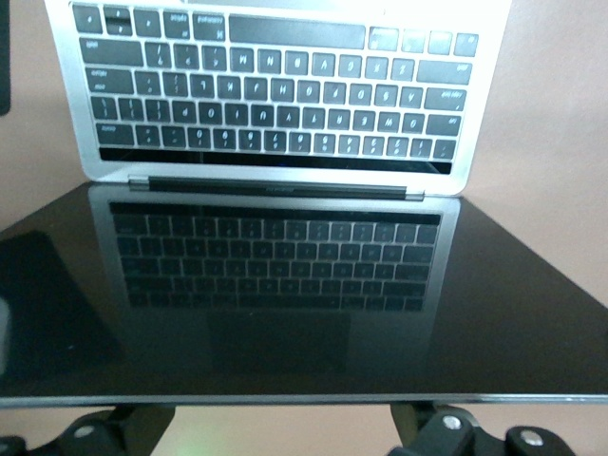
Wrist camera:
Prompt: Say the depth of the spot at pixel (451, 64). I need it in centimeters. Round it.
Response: 26 centimeters.

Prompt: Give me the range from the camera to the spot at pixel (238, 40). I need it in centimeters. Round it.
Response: 24 centimeters.

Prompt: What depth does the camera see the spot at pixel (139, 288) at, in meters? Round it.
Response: 0.17 meters.

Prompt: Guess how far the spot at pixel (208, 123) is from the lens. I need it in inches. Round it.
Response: 11 inches.

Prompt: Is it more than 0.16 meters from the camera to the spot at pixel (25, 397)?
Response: Nope.

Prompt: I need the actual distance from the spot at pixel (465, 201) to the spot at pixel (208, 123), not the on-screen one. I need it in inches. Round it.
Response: 8 inches.

